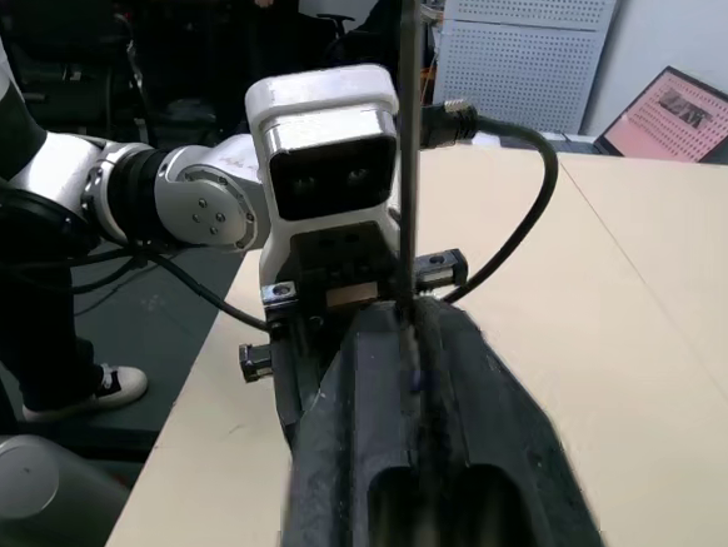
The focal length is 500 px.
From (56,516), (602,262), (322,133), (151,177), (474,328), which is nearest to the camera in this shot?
(474,328)

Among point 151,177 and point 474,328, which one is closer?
point 474,328

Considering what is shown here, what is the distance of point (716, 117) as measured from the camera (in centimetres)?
92.6

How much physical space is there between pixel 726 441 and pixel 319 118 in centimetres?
33.2

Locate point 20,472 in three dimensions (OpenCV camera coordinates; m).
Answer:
(-0.260, 0.150, 0.364)

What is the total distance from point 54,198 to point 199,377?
0.14 meters

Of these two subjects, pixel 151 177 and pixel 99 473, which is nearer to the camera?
pixel 151 177

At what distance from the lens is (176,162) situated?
0.838ft

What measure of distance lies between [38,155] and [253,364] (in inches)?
8.76

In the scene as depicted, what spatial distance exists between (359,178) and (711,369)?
34.5cm

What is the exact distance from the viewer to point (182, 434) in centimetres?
29.7

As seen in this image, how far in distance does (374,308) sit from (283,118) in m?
0.08

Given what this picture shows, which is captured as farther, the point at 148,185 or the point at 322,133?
the point at 148,185

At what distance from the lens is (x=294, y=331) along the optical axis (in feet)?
0.55

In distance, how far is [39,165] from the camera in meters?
0.29

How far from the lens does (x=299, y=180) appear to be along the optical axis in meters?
0.15

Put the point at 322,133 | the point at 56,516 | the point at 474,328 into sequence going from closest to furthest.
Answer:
the point at 474,328, the point at 322,133, the point at 56,516

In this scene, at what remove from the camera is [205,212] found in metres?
0.25

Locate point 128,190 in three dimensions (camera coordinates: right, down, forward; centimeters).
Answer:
(-12.9, -4.5, 26.5)

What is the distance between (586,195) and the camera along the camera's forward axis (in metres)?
0.59

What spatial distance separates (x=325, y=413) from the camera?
69mm

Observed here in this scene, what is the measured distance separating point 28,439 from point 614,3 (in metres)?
1.56

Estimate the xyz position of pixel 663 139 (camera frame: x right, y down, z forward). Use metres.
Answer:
(0.624, -0.279, 1.028)
